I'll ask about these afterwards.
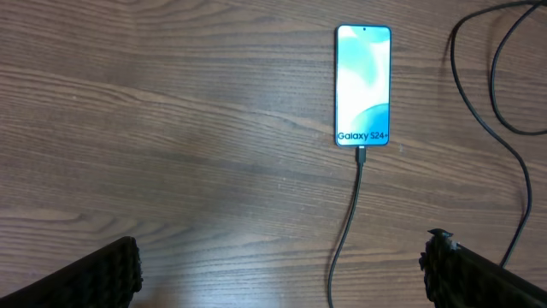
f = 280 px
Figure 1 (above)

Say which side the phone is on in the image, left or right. Right
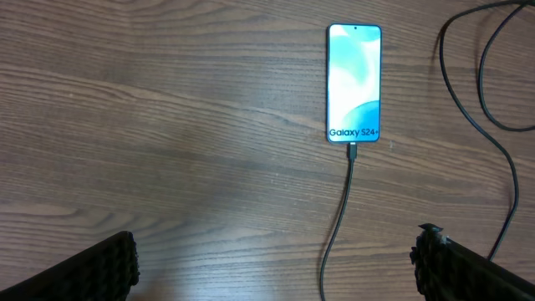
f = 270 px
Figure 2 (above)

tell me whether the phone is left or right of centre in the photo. Right
